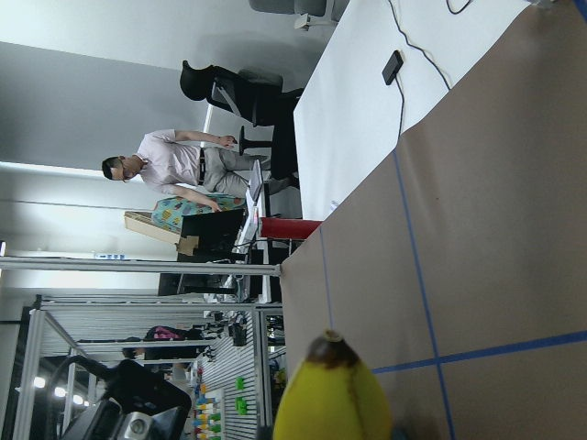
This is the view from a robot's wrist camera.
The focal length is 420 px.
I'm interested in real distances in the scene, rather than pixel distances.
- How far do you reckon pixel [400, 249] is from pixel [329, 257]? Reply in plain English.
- About 335 mm apart.
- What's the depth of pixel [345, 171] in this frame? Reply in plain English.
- Close to 1295 mm.
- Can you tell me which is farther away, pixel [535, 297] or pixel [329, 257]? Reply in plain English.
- Pixel [329, 257], I'd say.
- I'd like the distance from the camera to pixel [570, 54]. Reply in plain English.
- That's 486 mm.
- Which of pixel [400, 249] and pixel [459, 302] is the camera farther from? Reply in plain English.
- Looks like pixel [400, 249].
